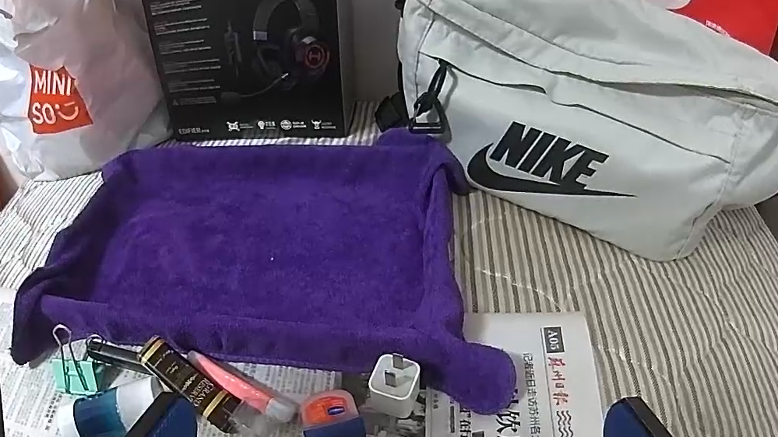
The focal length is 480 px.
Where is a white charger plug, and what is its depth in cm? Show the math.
Position in the image: (395, 383)
Opposite edges: (369, 379), (419, 392)
Size in pixels = sqrt((419 - 369)^2 + (392 - 379)^2) = 52 px
True size: about 3.0 cm
Depth = focal length * true size / size in pixels = 480 * 3.0 / 52 = 27.7 cm
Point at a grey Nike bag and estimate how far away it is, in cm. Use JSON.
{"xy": [610, 113], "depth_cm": 32.7}
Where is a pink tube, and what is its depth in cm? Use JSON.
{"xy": [234, 381], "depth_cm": 28.5}
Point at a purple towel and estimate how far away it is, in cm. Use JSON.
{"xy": [266, 244], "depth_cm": 38.7}
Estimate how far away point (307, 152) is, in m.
0.432
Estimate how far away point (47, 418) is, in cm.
26.8
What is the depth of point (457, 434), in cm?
27.6
